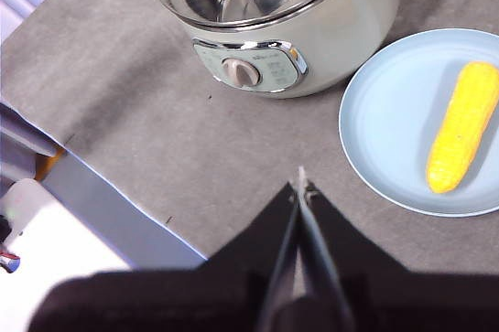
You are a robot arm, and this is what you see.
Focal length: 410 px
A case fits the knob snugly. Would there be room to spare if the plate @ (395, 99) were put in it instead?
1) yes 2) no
2

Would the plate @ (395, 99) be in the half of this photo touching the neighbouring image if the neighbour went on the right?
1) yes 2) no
1

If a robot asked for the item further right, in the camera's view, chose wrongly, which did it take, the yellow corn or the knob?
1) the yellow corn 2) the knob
2

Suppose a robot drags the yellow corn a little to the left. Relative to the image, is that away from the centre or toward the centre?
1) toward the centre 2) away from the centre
1

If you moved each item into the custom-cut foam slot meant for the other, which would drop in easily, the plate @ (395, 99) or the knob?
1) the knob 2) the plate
1

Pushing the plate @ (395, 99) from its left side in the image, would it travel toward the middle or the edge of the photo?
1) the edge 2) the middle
1

